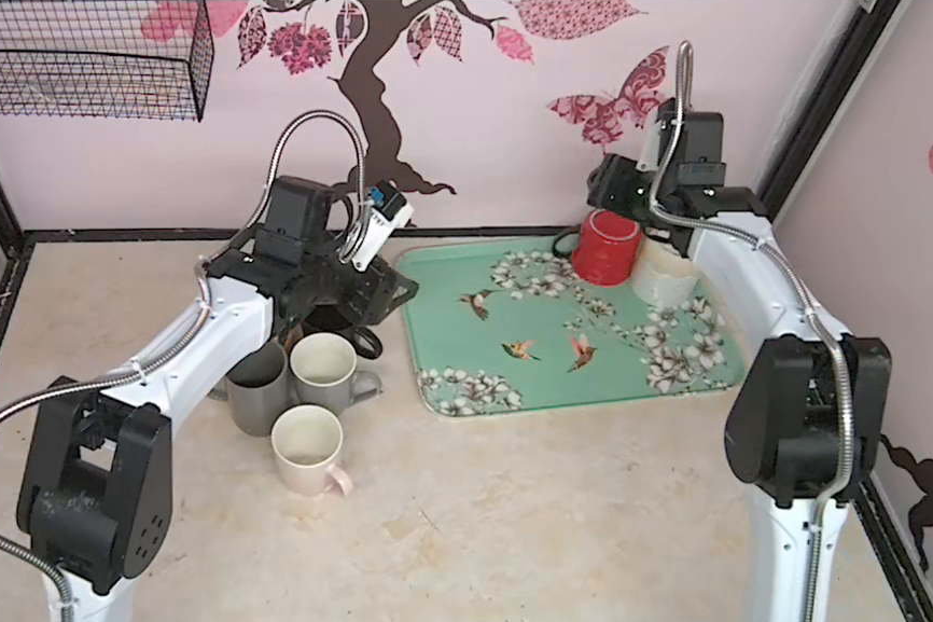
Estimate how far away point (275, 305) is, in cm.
69.1
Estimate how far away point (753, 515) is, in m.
0.651
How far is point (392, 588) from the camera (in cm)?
88.5
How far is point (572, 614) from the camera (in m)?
0.869
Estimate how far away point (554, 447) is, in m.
0.998
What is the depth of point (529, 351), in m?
1.085
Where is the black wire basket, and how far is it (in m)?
(144, 18), 0.954 m
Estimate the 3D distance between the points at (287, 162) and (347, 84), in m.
0.386
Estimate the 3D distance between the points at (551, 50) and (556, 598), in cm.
70.0
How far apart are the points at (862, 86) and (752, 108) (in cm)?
14.3
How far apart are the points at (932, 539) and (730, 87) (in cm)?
63.5
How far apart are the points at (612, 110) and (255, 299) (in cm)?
72.0
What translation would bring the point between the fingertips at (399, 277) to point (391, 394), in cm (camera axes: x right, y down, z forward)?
-0.3, 15.1, 11.7
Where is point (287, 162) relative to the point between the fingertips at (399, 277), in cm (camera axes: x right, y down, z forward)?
-11.7, -10.3, -18.4
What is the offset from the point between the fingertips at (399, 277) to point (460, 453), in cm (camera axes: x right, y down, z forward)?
8.2, 22.0, 6.4
